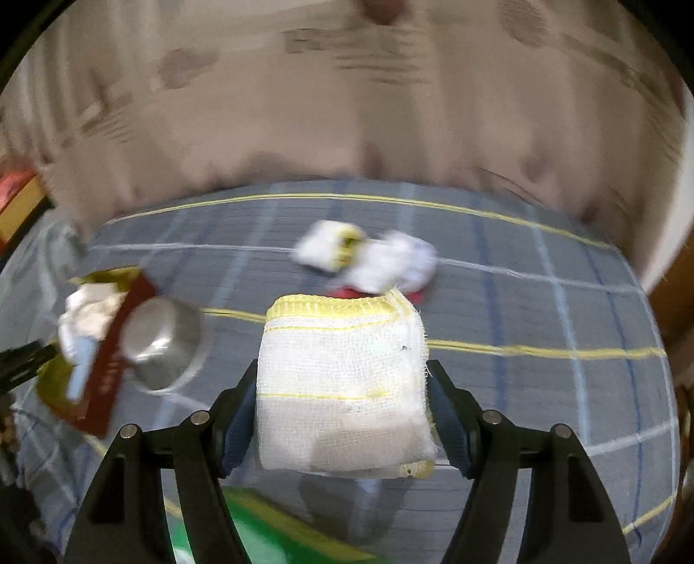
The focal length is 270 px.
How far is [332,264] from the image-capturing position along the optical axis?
0.911ft

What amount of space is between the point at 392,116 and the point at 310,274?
24.3 centimetres

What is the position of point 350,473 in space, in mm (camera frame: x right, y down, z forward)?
(2, 61, 76)

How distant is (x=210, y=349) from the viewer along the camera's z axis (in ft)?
0.827

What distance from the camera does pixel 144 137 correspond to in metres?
0.342

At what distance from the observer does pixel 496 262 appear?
29.5 centimetres

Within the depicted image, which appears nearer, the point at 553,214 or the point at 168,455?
the point at 168,455

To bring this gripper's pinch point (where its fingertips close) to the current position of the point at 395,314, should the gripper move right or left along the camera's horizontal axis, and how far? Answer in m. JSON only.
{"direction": "right", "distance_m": 0.018}

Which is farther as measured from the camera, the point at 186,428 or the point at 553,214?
the point at 553,214

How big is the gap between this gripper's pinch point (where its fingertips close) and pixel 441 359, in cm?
13.3

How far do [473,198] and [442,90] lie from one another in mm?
172

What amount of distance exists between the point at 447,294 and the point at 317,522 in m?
0.249

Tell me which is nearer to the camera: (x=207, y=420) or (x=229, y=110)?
(x=207, y=420)

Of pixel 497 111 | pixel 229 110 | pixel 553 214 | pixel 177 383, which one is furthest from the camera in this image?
pixel 553 214

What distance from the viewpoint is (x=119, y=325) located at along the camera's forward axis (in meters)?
0.236

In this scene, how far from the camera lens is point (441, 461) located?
6.68 inches

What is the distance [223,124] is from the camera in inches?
13.24

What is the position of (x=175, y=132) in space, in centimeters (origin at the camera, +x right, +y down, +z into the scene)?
(-30.6, -28.9, 34.2)

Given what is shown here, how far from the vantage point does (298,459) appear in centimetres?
7.5

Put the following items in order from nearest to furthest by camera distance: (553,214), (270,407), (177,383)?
(270,407) < (177,383) < (553,214)

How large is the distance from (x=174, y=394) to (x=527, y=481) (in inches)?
13.40

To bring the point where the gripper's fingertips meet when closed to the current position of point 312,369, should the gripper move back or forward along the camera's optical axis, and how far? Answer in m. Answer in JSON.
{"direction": "back", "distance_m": 0.036}

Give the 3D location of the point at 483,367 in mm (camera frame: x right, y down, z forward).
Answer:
(127, 68, 217)

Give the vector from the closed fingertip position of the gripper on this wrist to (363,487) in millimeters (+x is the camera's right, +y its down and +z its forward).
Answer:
(12, 110, 35)

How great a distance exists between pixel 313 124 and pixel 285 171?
0.096 meters

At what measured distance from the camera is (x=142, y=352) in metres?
0.209

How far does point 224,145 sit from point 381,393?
0.453 metres
